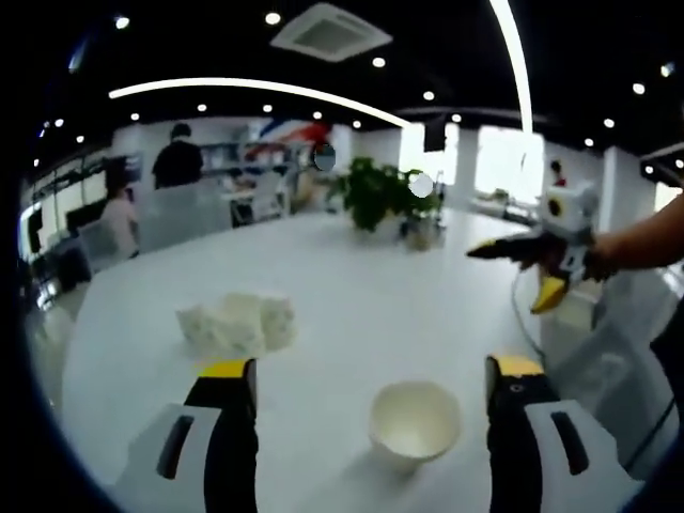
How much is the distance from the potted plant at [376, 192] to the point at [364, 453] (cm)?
63.6
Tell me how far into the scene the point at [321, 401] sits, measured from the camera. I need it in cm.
23.6
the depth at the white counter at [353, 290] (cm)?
49.9
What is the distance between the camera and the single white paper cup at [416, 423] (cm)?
12.8
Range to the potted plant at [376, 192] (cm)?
66.3
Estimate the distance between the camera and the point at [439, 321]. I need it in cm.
40.0
